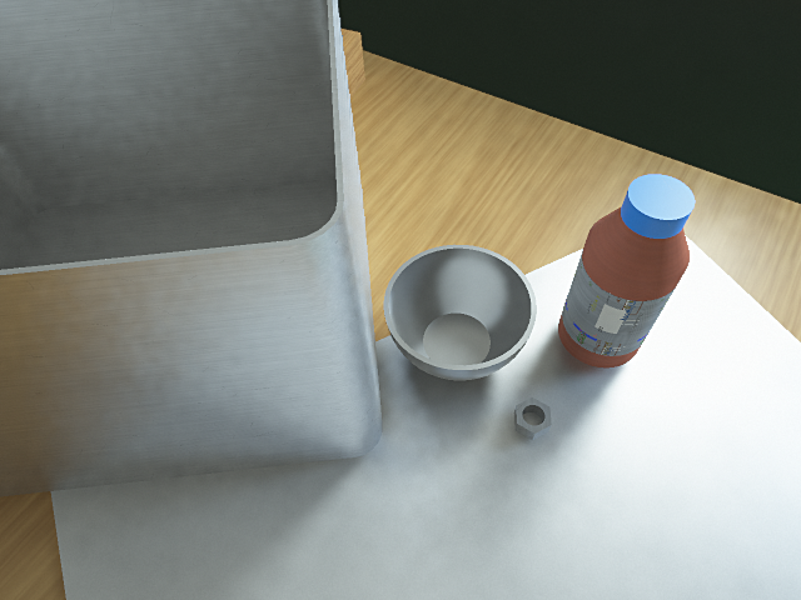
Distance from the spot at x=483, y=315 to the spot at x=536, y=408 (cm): 6.9
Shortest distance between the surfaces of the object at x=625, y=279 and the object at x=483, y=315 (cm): 2.2
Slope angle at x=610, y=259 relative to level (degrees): 62
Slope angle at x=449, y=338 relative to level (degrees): 0
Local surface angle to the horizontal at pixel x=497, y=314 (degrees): 55
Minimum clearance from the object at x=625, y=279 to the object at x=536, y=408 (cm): 4.3
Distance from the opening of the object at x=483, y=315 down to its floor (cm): 4.3
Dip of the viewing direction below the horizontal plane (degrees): 55
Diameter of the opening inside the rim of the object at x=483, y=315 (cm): 8.1
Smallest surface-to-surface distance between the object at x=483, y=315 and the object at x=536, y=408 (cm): 2.3
